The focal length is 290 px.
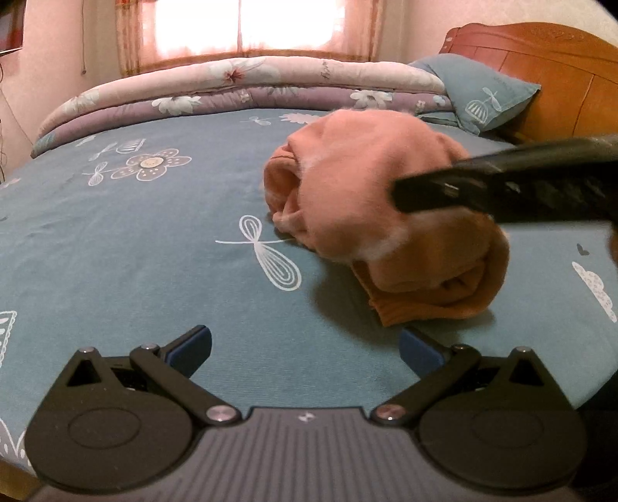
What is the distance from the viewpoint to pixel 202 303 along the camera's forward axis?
24.9cm

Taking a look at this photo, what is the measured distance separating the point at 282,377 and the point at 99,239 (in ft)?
0.994

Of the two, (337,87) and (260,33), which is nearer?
(337,87)

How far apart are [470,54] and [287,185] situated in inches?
63.16

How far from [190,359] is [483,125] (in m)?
1.183

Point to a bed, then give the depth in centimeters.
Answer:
[115,239], 31.4 centimeters

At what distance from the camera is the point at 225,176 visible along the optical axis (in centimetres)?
45.5

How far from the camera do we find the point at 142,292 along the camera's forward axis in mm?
253

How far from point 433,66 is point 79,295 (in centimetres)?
145.5

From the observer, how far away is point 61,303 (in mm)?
228

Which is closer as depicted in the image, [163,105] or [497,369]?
[497,369]

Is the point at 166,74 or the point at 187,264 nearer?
the point at 187,264

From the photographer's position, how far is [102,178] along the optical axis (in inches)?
18.43

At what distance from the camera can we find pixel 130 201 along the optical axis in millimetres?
391

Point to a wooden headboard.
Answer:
[541, 73]

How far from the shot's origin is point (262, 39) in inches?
70.84

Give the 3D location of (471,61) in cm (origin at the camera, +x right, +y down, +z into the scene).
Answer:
(75.4, -90.1, 91.0)

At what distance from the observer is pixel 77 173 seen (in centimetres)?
50.3

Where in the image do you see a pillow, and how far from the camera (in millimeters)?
(482, 89), 824 millimeters

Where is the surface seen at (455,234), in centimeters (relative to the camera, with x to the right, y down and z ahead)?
(10.3, -1.8, 17.8)
